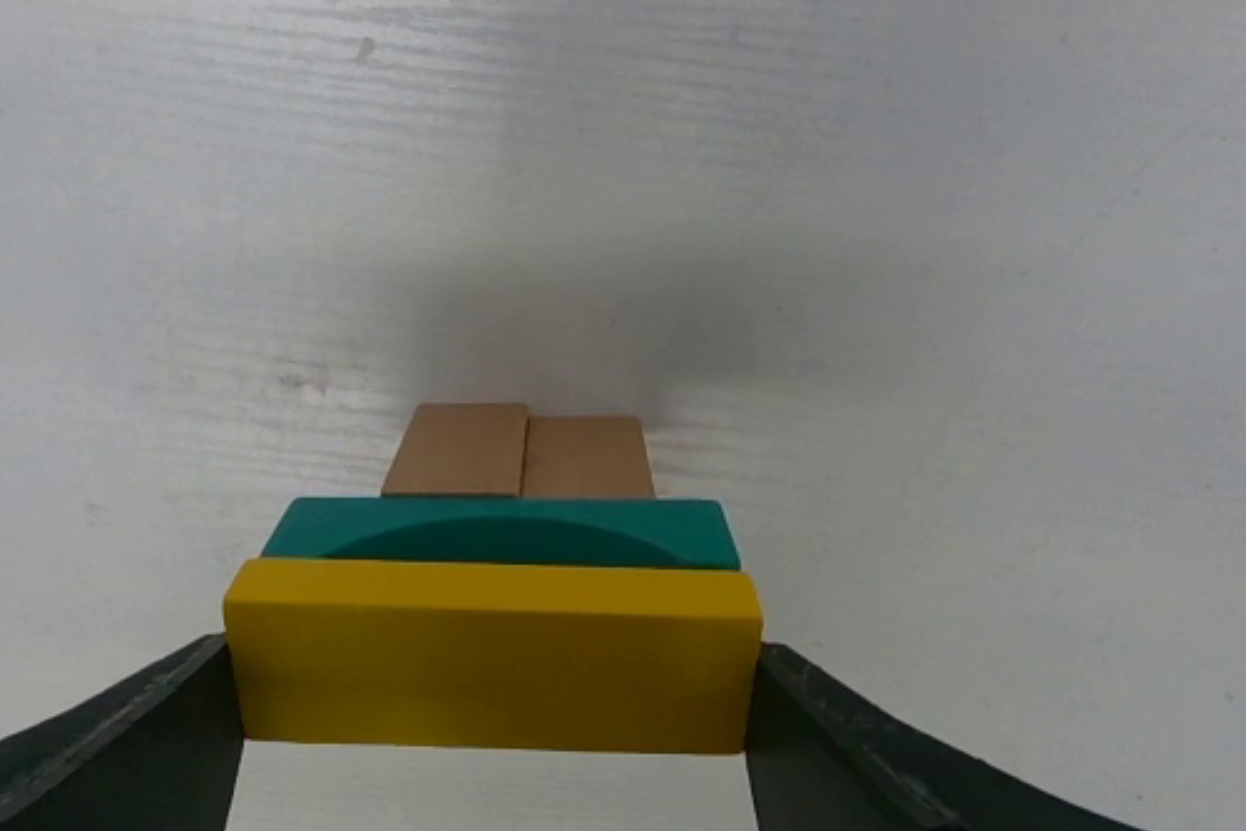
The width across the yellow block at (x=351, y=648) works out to 26 mm.
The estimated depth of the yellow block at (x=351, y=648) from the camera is 136 mm.
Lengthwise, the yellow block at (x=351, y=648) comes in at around 73 mm.
